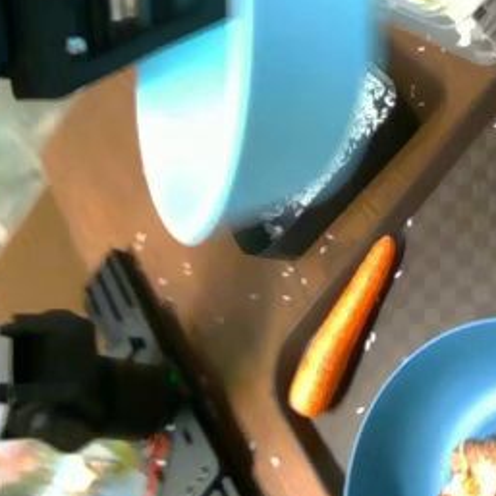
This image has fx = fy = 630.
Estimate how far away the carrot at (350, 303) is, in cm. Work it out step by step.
Physical span ~ 13.6 cm
Opposite edges: (301, 414), (380, 238)
Span in the image = sqrt((380 - 301)**2 + (414 - 238)**2) = 193 px
Depth = focal length * physical span / span in the image = 630 * 13.6 / 193 = 44.4 cm
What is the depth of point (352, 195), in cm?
51.2
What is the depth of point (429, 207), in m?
0.463
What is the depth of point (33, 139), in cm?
96.1
